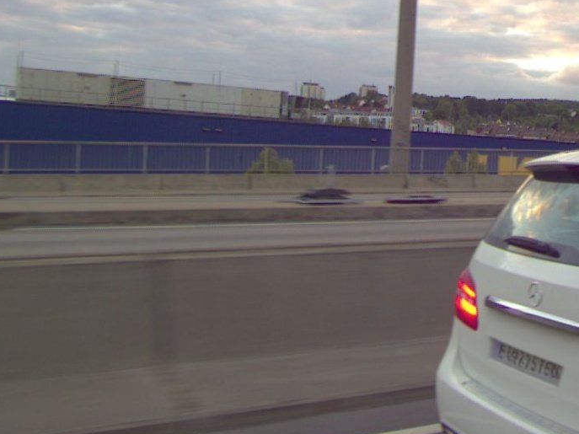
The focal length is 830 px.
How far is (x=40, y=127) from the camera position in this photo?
54388 mm

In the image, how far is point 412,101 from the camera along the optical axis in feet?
105

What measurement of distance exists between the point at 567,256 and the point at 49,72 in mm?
67390

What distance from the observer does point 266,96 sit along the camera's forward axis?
7189 centimetres

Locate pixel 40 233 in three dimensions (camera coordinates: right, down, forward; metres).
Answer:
(-3.41, 0.20, 12.76)

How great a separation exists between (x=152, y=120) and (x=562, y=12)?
182 feet

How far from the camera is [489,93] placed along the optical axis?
7.51 feet

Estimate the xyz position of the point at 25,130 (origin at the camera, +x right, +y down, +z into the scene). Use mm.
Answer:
(-15413, -5145, 54168)

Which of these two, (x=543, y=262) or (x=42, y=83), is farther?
(x=42, y=83)

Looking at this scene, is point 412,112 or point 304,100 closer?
point 412,112

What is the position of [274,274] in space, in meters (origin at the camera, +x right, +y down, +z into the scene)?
(-0.08, 0.35, 5.49)

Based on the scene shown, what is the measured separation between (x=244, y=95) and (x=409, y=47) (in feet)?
134

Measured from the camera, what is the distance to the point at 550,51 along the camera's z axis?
2108 mm

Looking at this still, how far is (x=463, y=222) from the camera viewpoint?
2.08 meters

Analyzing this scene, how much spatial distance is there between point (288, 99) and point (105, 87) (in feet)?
48.1

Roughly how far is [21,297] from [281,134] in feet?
180

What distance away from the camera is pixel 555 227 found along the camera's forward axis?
2.09 meters

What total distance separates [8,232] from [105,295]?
859cm

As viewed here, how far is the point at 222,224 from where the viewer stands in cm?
1434

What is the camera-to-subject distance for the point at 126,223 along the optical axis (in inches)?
547

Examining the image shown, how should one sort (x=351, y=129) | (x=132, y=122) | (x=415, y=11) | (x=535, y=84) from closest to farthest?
(x=535, y=84) → (x=415, y=11) → (x=132, y=122) → (x=351, y=129)

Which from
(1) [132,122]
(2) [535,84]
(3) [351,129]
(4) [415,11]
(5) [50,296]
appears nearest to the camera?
(2) [535,84]

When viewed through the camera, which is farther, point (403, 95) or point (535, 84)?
point (403, 95)
